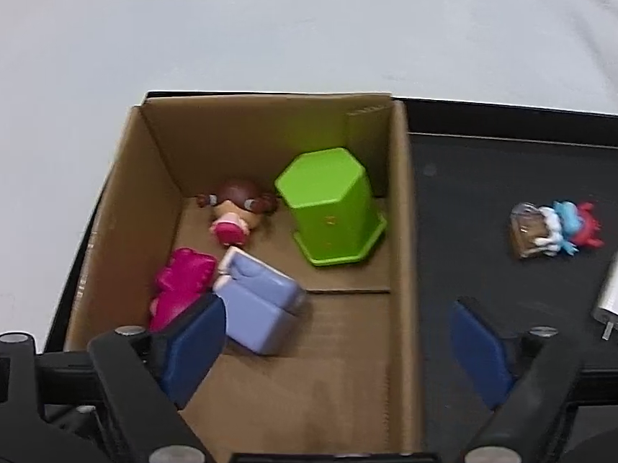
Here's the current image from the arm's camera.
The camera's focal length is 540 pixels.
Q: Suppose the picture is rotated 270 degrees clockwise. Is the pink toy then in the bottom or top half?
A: Bottom
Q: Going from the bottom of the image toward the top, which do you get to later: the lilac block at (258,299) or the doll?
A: The doll
